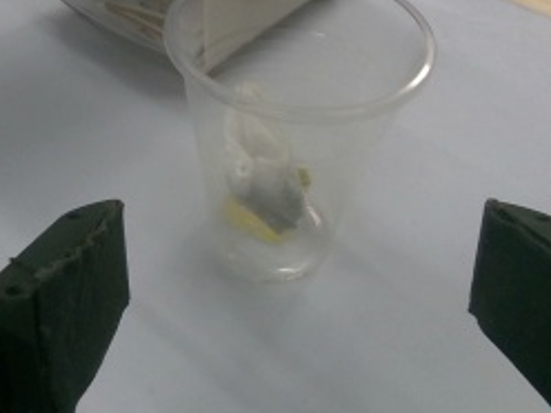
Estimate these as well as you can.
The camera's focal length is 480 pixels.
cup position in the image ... x=289, y=149
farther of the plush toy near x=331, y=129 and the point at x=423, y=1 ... No plush toy visible
